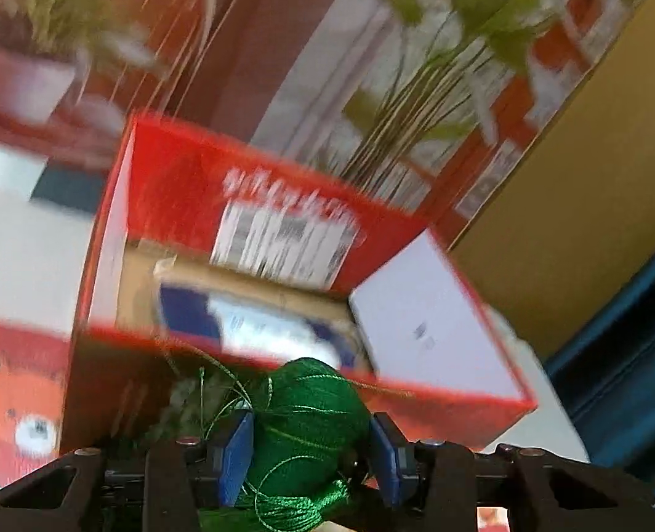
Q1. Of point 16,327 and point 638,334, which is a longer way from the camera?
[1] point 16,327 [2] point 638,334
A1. [2] point 638,334

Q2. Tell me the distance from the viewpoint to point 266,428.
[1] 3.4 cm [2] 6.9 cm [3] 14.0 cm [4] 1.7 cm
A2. [3] 14.0 cm

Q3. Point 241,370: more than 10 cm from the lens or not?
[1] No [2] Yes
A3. [2] Yes

